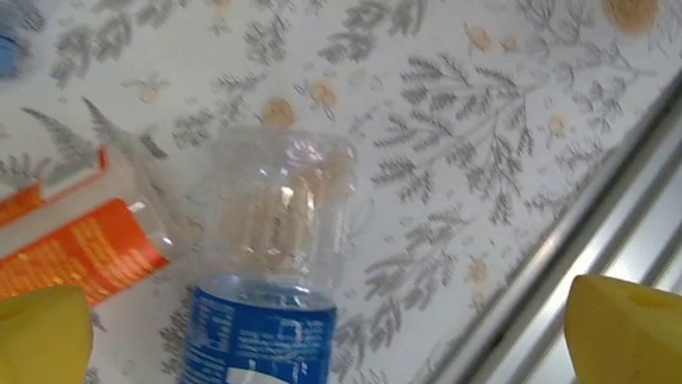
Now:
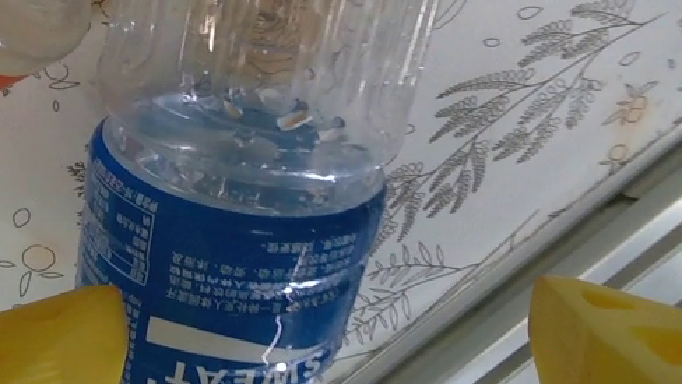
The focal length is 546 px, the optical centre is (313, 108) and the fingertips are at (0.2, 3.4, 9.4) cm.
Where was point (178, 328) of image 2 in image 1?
[242, 372]
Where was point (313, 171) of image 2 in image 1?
[299, 286]
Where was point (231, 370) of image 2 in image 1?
out of view
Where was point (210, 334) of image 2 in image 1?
[258, 373]
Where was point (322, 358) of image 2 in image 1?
out of view
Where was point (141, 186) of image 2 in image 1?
[225, 301]
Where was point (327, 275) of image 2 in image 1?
[311, 343]
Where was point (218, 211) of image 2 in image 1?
[260, 308]
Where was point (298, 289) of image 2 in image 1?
[298, 349]
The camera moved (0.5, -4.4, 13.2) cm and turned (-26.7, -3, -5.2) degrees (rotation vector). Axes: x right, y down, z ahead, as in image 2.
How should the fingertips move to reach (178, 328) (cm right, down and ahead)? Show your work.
Same point in image 1: (242, 372)
Lens distortion: small
Corrected for the turn = (242, 372) rotated by (26.7, 3, 5.2) degrees = (267, 94)
Disparity in y = 94 − 328 = -234 px
Pixels from centre = 94 − 108 = -14 px
Depth = (focal length × move down − pixels from centre × move ahead) / disparity = (546 × (-4.4) − (-14) × 13.2) / (-234) = (-2402.4 − (-184.8)) / (-234) = -2217.6 / (-234) = 9.5 cm
Right of the camera = (x − centre x) × depth / focal length = (178 − 313) × 9.5 / 546 = -2.3 cm
Down from the camera = (y − centre y) × depth / focal length = (328 − 108) × 9.5 / 546 = 3.8 cm
Offset = (right, down, depth) − fingertips = (-2.3, 3.8, 9.5) − (0.2, 3.4, 9.4) = (-2.5, 0.4, 0.1) cm
Between the fingers? maybe
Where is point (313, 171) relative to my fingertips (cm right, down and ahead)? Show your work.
Same point in image 1: (299, 286)
Lens distortion: small
Corrected for the turn = (299, 286) rotated by (26.7, 3, 5.2) degrees = (324, 25)
Disparity in y = 25 − 171 = -146 px
Pixels from centre = 25 − 108 = -83 px
Depth = (focal length × move down − pixels from centre × move ahead) / disparity = (546 × (-4.4) − (-83) × 13.2) / (-146) = (-2402.4 − (-1095.6)) / (-146) = -1306.8 / (-146) = 9.0 cm
Right of the camera = (x − centre x) × depth / focal length = (313 − 313) × 9.0 / 546 = 0.0 cm
Down from the camera = (y − centre y) × depth / focal length = (171 − 108) × 9.0 / 546 = 1.0 cm
Offset = (right, down, depth) − fingertips = (0.0, 1.0, 9.0) − (0.2, 3.4, 9.4) = (-0.2, -2.4, -0.4) cm
Between the fingers? no
